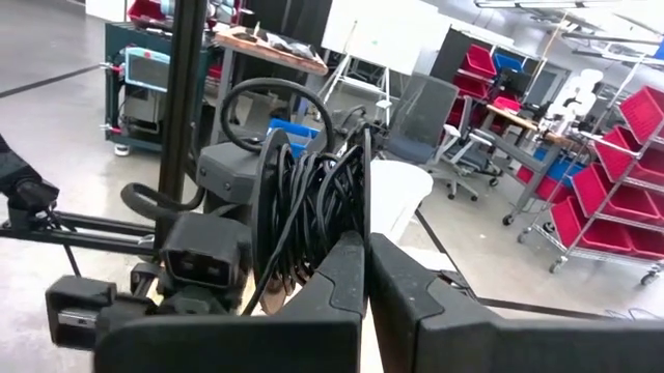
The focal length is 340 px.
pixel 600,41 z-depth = 474 centimetres
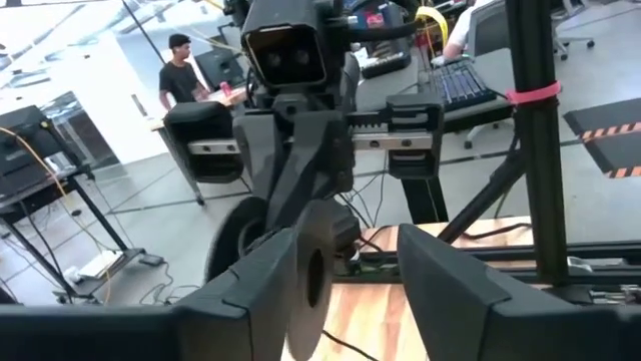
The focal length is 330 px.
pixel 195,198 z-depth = 375 centimetres
